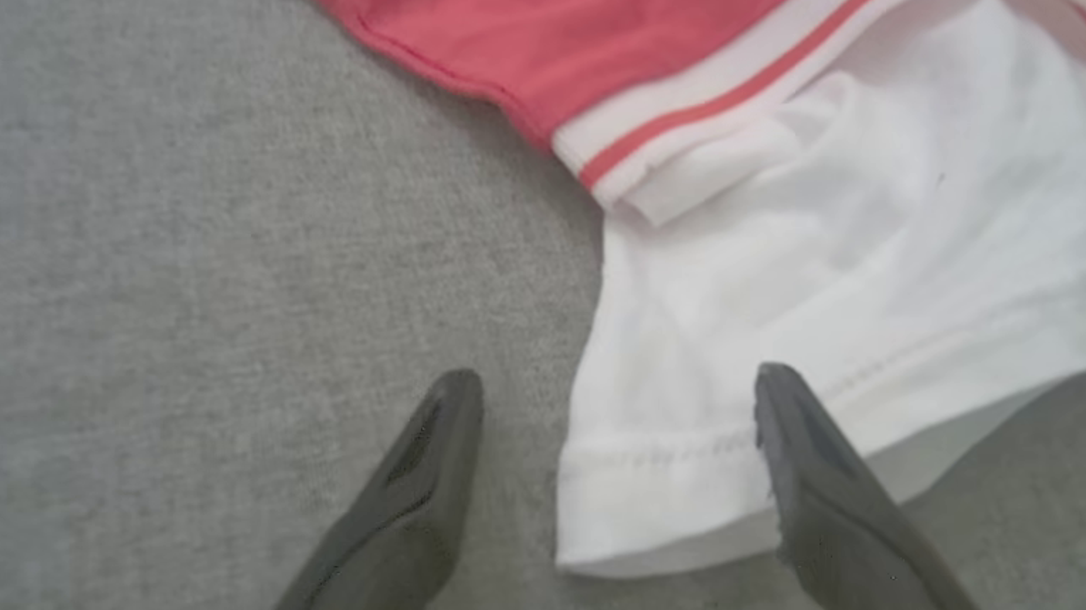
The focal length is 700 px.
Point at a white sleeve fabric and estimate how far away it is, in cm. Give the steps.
Position in the image: (970, 241)
Edge pixels: (749, 128), (940, 473)
Apparent span = √((940 - 749)² + (473 - 128)²) = 394 px
Actual span ≈ 6.7 cm
Distance = focal length × actual span / apparent span = 700 × 6.7 / 394 = 11.9 cm
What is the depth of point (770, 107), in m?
0.128
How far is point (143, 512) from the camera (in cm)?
9.0
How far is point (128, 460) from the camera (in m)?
0.093
